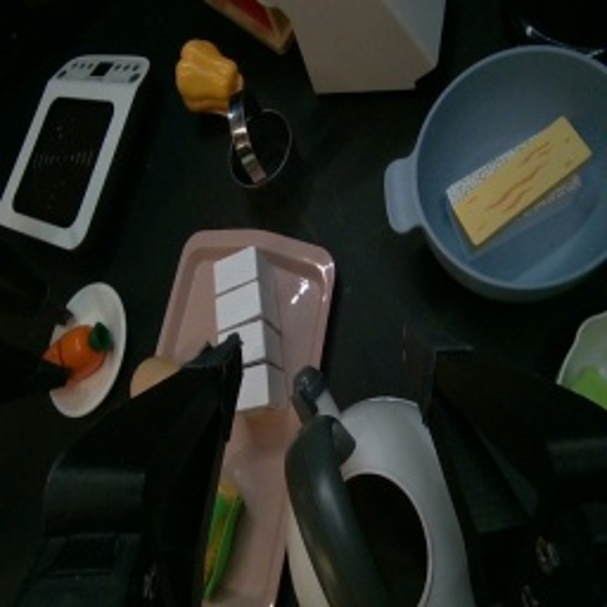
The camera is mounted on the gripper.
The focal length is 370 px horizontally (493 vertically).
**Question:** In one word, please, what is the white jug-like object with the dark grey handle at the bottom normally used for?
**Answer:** Pouring

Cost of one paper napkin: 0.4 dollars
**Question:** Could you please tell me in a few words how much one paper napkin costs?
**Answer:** 0.4 dollars

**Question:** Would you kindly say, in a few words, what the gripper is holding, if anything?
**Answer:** Nothing, as far as visible

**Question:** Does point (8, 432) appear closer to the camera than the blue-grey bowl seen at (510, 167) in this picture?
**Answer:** no

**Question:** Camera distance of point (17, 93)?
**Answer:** 56.9 centimetres

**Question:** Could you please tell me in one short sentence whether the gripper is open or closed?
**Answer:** The gripper is open.

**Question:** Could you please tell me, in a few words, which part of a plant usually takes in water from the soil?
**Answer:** The roots

